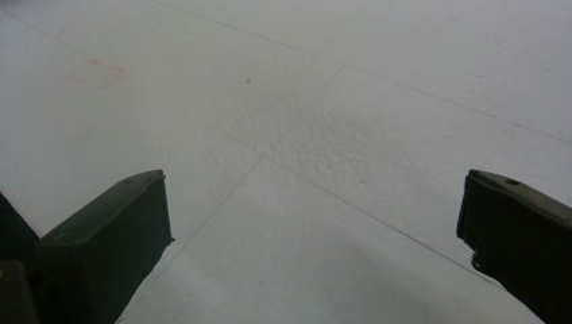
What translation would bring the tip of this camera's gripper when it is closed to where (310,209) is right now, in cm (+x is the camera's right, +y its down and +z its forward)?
(0.5, 1.9, 4.2)

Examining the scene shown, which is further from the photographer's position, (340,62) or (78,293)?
(340,62)

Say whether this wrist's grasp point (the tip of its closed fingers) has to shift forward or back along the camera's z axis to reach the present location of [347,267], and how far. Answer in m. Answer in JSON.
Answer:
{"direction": "forward", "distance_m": 0.024}

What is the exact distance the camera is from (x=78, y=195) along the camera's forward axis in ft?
0.575

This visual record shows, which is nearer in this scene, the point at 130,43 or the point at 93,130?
the point at 93,130

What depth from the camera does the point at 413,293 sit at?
0.127m

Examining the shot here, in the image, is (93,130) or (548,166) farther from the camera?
(93,130)

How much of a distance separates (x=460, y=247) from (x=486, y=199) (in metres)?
0.070

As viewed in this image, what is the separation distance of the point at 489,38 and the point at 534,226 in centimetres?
20.3

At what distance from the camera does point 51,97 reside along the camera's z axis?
0.749 feet

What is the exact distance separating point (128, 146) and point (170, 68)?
7.8 centimetres

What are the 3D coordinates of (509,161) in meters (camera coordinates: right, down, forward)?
(0.120, 0.000, 0.157)

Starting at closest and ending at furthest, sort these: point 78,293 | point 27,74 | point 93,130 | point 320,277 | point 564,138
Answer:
1. point 78,293
2. point 320,277
3. point 564,138
4. point 93,130
5. point 27,74

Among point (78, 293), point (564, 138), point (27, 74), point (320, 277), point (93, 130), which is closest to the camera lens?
point (78, 293)

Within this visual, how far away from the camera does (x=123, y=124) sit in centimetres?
20.4

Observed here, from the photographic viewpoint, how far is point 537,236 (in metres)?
0.064

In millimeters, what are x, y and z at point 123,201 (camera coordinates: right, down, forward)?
(-38, 9, 69)

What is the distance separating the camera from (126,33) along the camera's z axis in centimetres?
27.0

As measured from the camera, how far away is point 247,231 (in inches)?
5.95

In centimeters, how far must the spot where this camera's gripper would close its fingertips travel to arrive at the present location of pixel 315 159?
5.9

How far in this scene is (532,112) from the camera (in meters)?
0.172

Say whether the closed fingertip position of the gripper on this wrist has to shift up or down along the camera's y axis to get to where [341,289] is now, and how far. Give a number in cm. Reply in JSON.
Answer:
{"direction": "down", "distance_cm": 5.1}

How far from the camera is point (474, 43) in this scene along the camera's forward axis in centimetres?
21.0

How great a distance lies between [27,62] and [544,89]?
39.9cm

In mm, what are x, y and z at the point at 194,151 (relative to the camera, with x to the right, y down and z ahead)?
(-57, -6, 184)

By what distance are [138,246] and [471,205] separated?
0.091m

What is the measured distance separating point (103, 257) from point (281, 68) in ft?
0.607
